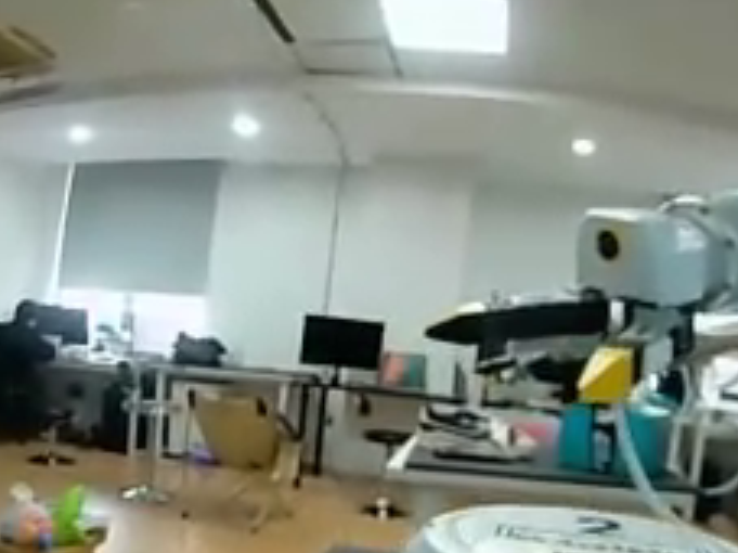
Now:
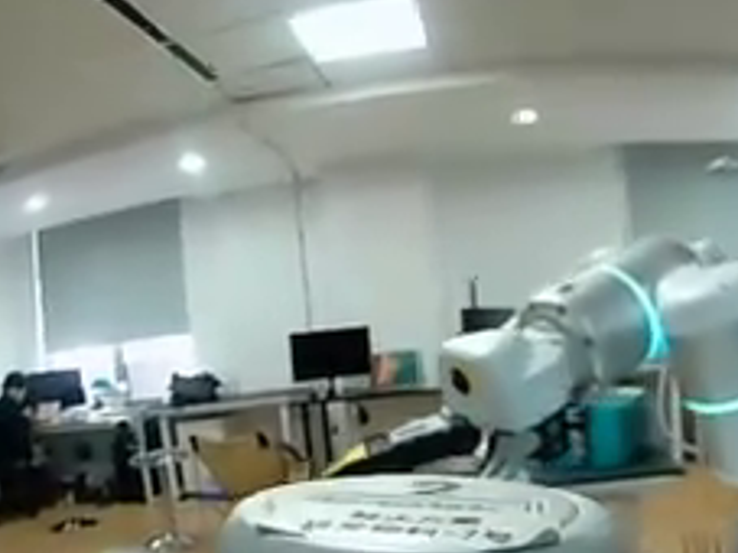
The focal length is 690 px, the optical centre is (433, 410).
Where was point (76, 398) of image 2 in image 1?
[78, 337]
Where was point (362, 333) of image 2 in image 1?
[377, 328]
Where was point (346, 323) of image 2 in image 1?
[363, 315]
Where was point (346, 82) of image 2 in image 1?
[417, 75]
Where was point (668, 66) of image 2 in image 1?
[732, 124]
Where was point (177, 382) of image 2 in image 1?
[182, 341]
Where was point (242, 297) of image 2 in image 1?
[264, 272]
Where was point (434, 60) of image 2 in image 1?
[508, 69]
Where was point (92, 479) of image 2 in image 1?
[78, 420]
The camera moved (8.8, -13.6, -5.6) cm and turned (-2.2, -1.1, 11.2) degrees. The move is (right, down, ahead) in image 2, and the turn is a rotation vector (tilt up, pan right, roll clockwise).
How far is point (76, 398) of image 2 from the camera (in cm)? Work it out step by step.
Same point in image 1: (78, 337)
Lens distortion: too large to triangulate
Depth by eye ≈ 509.2 cm
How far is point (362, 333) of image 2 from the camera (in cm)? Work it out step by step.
Same point in image 1: (377, 328)
Lens distortion: small
With the camera's turn undone = (377, 328) rotated by (2.2, 1.1, -11.2) degrees = (372, 313)
Shift in y = 313 - 333 = -20 px
Pixels from centre = 313 - 410 = -97 px
Depth = (focal length × move down - pixels from centre × move ahead) / shift = (690 × (-13.6) - (-97) × (-5.6)) / (-20) = (-9384 - 543.2) / (-20) = -9927.2 / (-20) = 496.4 cm
